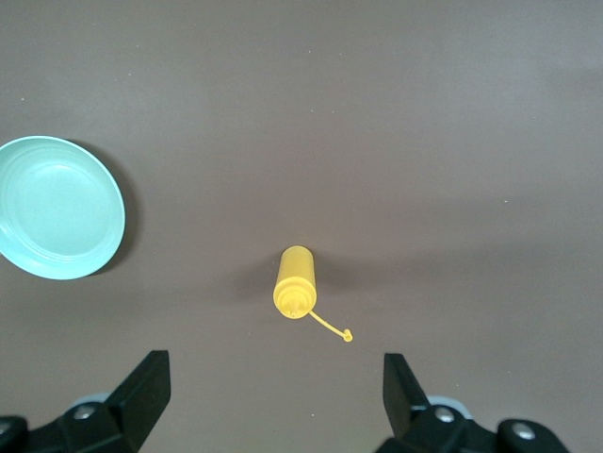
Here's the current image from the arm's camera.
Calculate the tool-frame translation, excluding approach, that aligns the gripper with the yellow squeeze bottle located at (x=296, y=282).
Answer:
0.5 centimeters right / 2.4 centimeters down
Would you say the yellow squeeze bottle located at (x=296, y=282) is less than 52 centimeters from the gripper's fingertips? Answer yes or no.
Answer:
yes
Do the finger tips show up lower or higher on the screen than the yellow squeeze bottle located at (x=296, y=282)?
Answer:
lower
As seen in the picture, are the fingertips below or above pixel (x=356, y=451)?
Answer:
above
